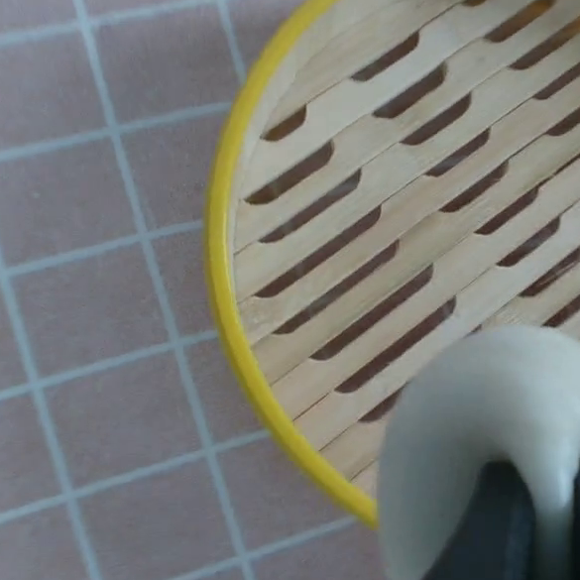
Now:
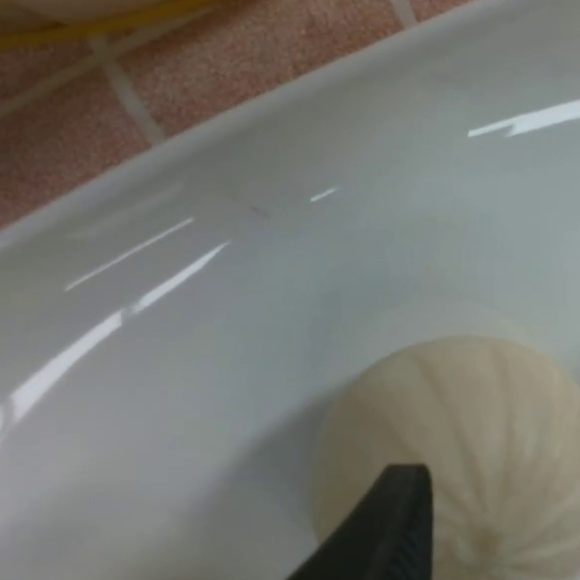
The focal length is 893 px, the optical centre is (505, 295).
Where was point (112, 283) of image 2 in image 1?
out of view
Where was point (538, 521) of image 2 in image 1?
out of view
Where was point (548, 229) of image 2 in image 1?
out of view
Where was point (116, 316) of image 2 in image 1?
out of view
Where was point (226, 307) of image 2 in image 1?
out of view
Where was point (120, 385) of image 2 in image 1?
out of view
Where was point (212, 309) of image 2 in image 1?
out of view
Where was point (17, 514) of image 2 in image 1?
out of view
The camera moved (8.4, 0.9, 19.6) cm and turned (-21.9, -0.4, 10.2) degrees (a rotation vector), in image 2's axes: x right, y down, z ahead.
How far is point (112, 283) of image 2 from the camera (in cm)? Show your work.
Match in image 1: out of view, so can't triangulate
Depth by eye: about 15.0 cm
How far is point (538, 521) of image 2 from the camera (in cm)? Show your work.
Match in image 1: out of view, so can't triangulate
Depth by eye: about 12.9 cm
